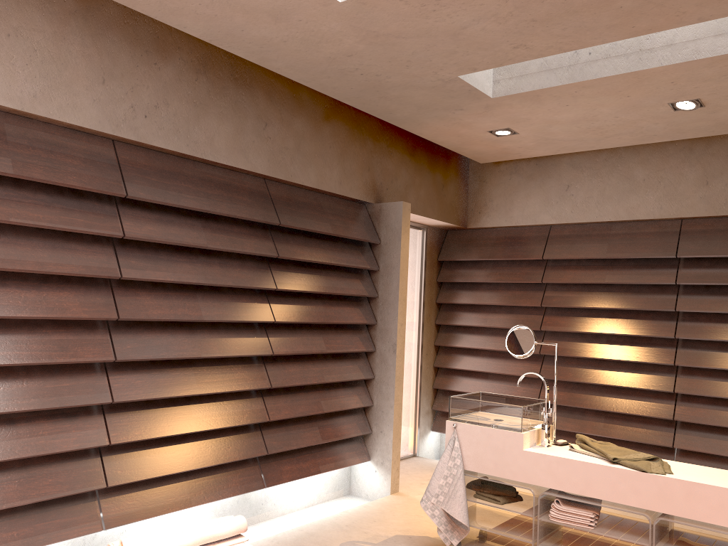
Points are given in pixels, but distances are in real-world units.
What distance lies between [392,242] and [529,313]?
1.48 meters

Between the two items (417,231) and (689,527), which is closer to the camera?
(689,527)

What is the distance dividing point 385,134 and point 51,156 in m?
2.49

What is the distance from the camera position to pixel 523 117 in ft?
13.1

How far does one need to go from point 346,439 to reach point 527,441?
5.19 ft

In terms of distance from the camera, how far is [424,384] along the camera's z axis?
550 centimetres

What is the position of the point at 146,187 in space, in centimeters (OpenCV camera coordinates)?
(-105, -41, 303)

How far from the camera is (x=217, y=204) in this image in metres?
3.36

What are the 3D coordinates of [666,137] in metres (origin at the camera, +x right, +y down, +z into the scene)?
(2.06, -0.92, 4.29)

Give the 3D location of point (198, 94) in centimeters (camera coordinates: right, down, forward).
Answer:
(-87, -94, 333)

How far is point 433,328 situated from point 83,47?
145 inches

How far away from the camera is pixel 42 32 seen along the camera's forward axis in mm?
2693

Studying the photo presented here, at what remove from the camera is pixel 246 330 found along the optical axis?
11.7 ft

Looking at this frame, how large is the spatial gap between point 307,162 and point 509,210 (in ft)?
6.90

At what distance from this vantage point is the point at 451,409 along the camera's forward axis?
10.7 ft

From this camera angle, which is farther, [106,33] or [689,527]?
[689,527]

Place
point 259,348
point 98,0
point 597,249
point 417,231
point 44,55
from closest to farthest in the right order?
point 44,55, point 98,0, point 259,348, point 597,249, point 417,231

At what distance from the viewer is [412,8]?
8.63 feet

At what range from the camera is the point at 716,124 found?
3951 millimetres

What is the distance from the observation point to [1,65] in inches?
101

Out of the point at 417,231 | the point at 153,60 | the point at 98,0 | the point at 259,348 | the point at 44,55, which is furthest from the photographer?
the point at 417,231

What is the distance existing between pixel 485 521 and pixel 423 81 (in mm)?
2344
